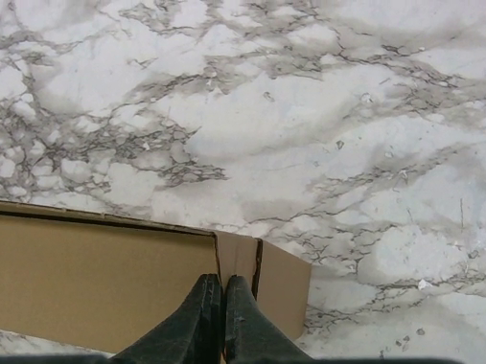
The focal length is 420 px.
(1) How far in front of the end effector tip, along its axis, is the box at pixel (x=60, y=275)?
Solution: I'd say 3.4 cm.
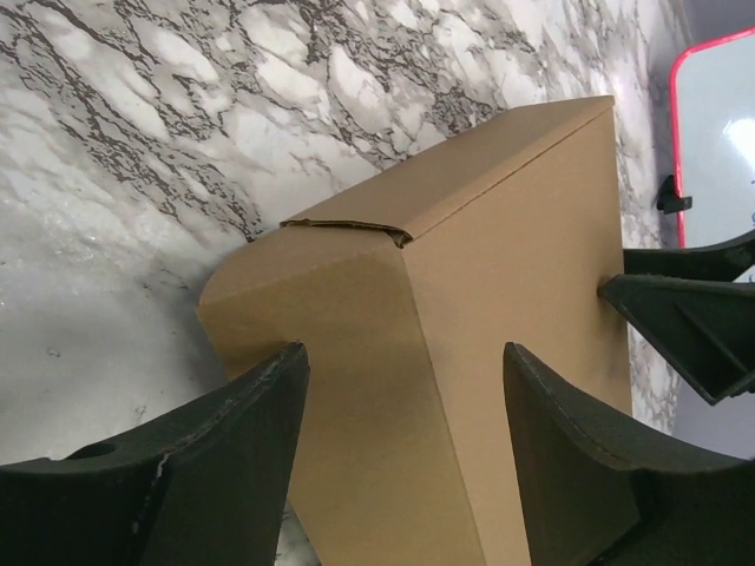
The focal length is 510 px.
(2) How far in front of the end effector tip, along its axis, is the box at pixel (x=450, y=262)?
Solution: I'd say 3.1 cm.
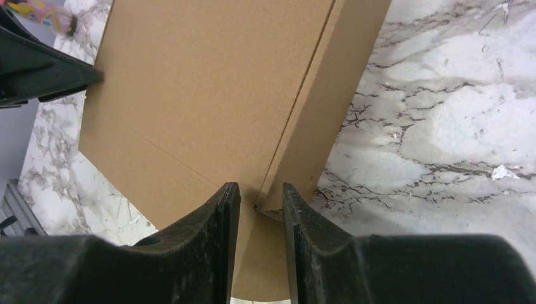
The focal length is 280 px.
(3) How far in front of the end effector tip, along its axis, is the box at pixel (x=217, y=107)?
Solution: I'd say 5.6 cm.
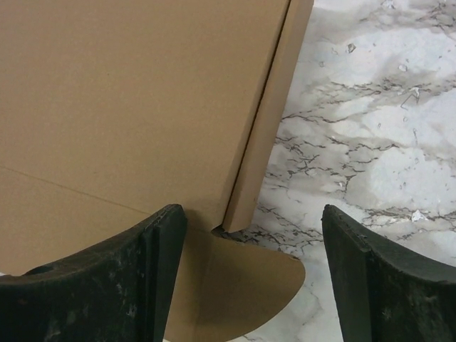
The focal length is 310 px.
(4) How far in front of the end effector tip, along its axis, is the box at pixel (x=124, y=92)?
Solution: I'd say 7.2 cm.
